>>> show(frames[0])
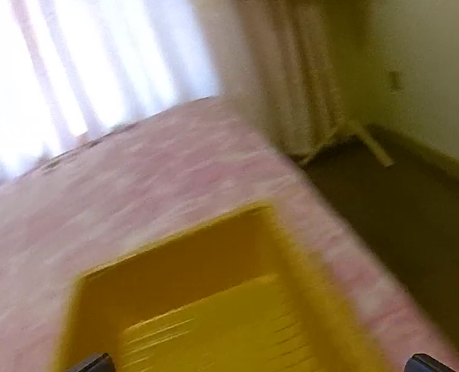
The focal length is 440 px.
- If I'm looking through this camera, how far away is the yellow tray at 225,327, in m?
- 0.37 meters
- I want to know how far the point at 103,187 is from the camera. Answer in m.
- 0.96 meters
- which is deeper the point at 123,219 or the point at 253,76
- the point at 253,76
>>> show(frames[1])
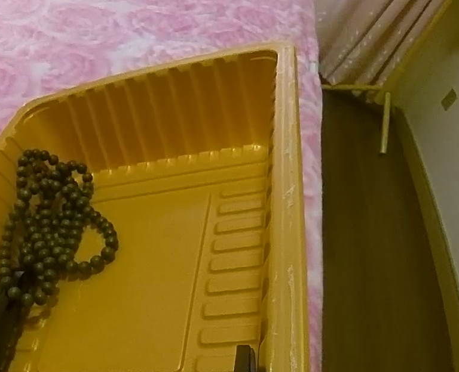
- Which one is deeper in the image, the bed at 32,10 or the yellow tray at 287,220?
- the bed
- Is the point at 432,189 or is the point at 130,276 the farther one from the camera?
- the point at 432,189
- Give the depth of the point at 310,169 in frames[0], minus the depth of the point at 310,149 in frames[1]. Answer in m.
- 1.58 meters
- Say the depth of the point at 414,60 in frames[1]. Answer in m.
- 1.90 meters
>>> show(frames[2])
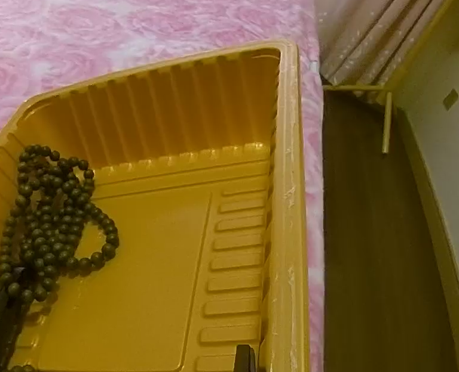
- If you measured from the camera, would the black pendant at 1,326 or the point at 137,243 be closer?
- the black pendant at 1,326
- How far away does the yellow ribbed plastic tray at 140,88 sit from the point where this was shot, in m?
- 0.30 meters
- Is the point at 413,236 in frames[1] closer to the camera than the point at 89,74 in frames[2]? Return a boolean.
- false
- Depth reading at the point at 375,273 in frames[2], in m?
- 1.31 meters
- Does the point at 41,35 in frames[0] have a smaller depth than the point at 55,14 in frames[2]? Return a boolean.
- false
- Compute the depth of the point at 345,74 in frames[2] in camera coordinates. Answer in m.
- 1.96 meters
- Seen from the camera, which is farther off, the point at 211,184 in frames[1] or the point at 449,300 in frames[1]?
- the point at 449,300 in frames[1]
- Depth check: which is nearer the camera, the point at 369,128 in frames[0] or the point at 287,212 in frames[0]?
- the point at 287,212 in frames[0]
